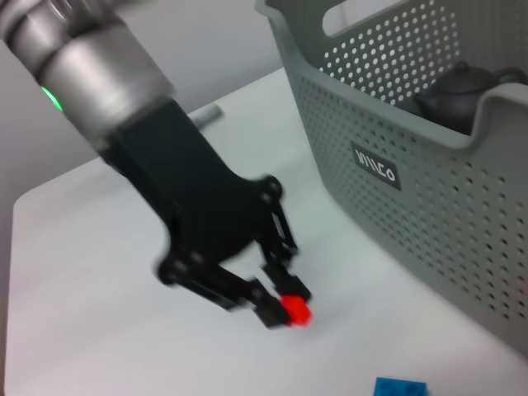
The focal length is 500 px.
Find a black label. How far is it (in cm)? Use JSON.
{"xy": [369, 161], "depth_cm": 34.6}
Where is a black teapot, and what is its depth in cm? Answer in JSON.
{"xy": [448, 103], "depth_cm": 48.6}
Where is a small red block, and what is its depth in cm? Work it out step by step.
Pixel: (294, 304)
Endpoints: (292, 295), (302, 325)
Size in pixels = √((302 - 292)² + (325 - 295)²) = 32 px
Actual size ≈ 2.0 cm
Depth = focal length · actual size / size in pixels = 500 · 2.0 / 32 = 31.2 cm
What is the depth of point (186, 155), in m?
0.289
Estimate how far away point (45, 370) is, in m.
0.442
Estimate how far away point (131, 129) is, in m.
0.275
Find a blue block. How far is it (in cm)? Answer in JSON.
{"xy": [382, 384], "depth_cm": 31.9}
